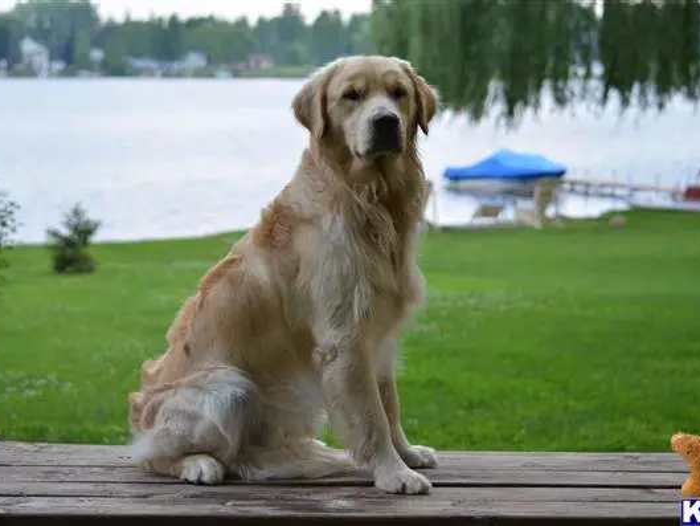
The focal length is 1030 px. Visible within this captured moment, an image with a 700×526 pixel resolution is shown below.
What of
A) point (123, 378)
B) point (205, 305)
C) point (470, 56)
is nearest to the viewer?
point (205, 305)

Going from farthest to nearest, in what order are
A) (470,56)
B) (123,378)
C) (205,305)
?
(470,56), (123,378), (205,305)

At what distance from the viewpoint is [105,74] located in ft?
39.7

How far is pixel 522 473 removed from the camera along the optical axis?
263 centimetres

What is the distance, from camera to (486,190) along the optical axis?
67.3 ft

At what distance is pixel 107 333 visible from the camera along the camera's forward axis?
807 centimetres

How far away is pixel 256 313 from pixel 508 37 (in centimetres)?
621

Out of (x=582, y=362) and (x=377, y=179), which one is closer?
(x=377, y=179)

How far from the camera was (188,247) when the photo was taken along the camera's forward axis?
45.6 feet

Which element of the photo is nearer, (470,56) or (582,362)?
(582,362)

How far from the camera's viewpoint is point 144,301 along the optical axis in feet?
31.1

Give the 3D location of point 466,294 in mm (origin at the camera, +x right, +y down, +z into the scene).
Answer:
(1097, 299, 9716)

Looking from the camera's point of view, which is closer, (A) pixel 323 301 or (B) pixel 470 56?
(A) pixel 323 301

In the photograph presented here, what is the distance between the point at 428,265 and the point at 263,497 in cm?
1007

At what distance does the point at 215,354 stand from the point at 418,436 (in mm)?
2767

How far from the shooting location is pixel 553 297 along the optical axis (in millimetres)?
9599

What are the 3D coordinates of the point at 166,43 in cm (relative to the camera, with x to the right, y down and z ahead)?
(-210, -250, 1171)

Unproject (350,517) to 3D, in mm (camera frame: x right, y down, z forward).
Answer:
(0, 553, 2240)

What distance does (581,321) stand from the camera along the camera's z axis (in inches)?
329

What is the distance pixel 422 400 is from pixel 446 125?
432 cm

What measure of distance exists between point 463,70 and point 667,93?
1.65m

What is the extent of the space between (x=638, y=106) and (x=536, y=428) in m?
3.52

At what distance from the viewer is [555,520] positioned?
7.30 ft
